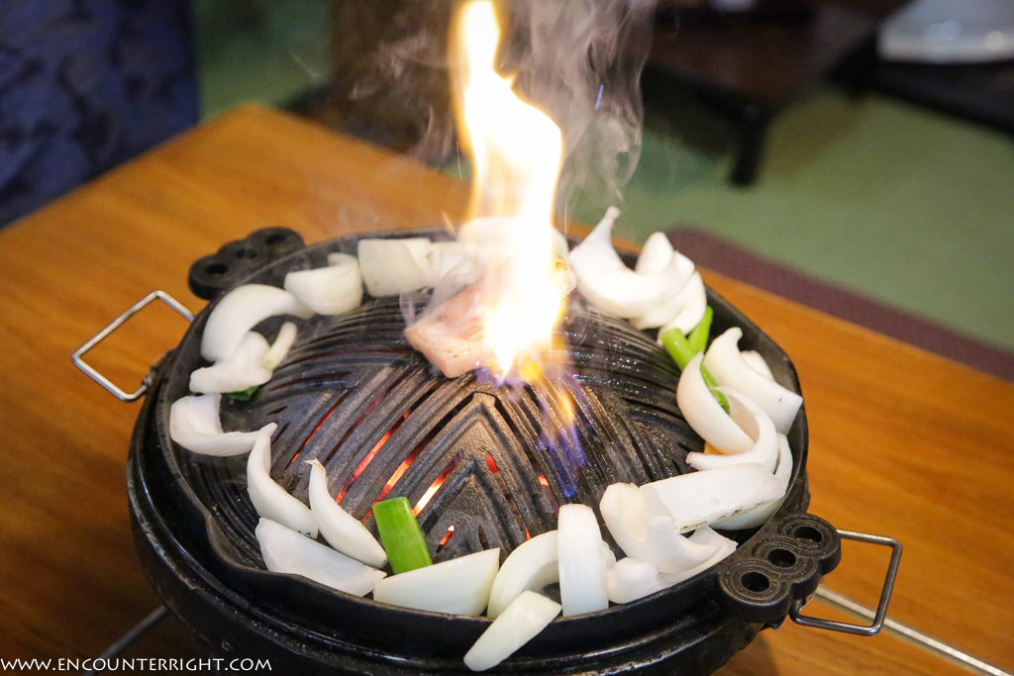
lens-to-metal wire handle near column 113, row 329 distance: 59 centimetres
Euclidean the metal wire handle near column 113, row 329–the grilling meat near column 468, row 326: 17 centimetres
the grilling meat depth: 52 centimetres
